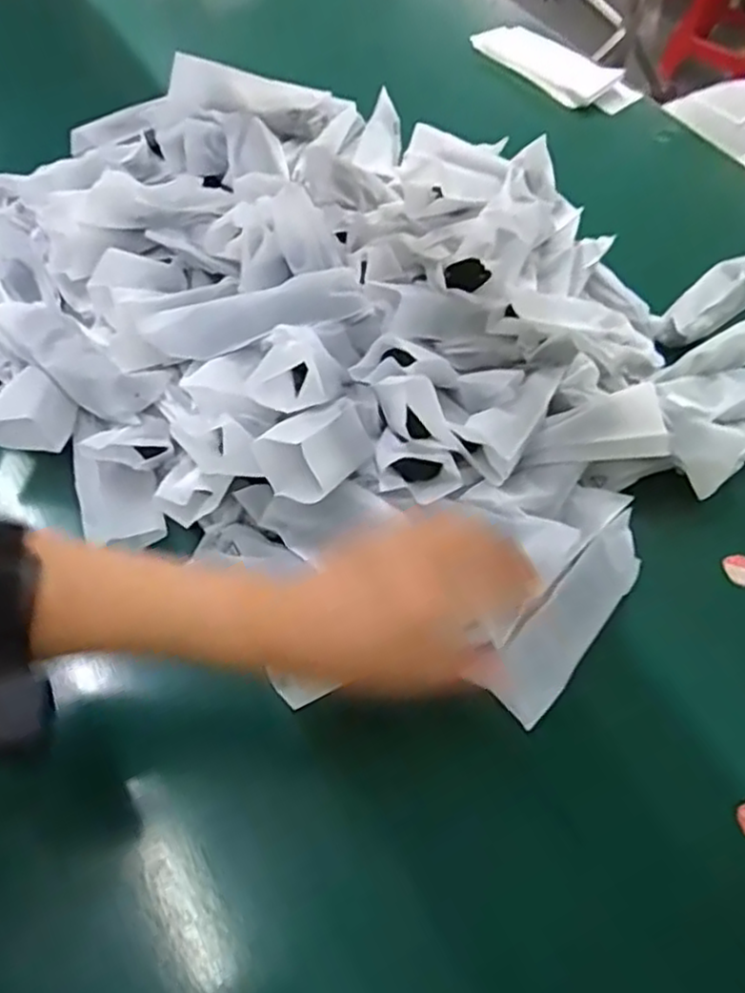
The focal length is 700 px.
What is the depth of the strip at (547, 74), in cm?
85.7
